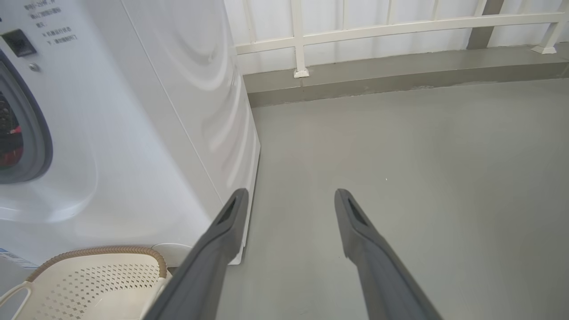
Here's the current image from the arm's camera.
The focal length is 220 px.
Looking at this photo, is the spot at column 454, row 39 farther from the camera than the spot at column 468, row 225? yep
What's the range from the camera to the spot at column 157, row 58? I need it in centimeters. 24.7 centimetres
Which is farther out, the spot at column 498, row 123 or the spot at column 213, row 30? the spot at column 498, row 123
Need to know the nearer one: the spot at column 284, row 182 or the spot at column 82, row 121. the spot at column 82, row 121
Please estimate how far the spot at column 157, row 58 lies from the spot at column 82, row 121. I need it in centimeters. 10.7 centimetres
If you measured straight from the spot at column 284, row 182 to the spot at column 454, row 39 with a ruler, what would you get? I need it in centimeters. 120.4 centimetres
